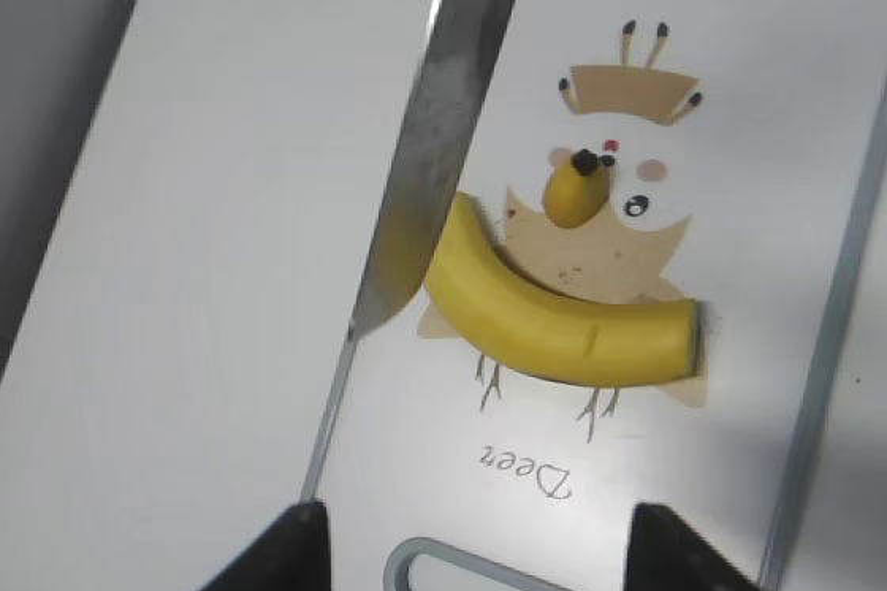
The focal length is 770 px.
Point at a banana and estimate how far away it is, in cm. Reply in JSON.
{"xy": [553, 336], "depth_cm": 31.7}
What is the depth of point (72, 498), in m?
0.442
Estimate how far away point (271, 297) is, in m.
0.409
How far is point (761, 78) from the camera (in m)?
0.329
